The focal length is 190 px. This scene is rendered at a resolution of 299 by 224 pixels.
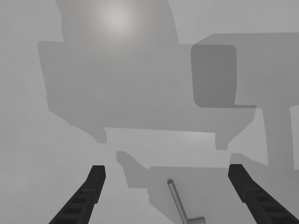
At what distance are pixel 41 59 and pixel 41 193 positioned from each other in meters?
0.134

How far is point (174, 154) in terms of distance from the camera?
0.165 meters

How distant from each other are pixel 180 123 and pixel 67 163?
11.0 cm

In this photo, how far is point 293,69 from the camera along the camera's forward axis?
0.438 feet

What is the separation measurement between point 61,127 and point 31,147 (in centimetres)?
3.9

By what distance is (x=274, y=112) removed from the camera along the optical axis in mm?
145

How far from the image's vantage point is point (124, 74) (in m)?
0.146

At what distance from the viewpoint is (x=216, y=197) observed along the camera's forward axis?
175 mm

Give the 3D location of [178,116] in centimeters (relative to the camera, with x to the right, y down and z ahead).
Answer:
(2.3, 0.4, 15.3)

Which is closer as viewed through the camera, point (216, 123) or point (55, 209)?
point (216, 123)

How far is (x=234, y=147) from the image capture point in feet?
0.516

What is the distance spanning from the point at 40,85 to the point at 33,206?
132 mm

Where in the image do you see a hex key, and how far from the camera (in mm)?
(181, 207), 177 mm

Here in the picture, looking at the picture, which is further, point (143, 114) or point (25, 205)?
point (25, 205)

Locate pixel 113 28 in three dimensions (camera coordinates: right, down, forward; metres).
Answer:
(-0.025, -0.059, 0.136)

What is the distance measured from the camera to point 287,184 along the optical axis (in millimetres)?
164

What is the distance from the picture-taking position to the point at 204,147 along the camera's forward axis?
0.525ft
